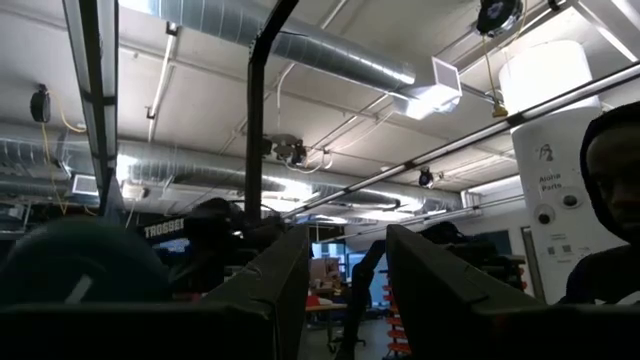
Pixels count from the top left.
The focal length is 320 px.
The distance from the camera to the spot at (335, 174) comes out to 4.33 meters.
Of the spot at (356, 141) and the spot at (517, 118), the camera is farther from the spot at (356, 141).
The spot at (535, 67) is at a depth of 2.30 meters.
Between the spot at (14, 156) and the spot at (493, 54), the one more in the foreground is the spot at (493, 54).
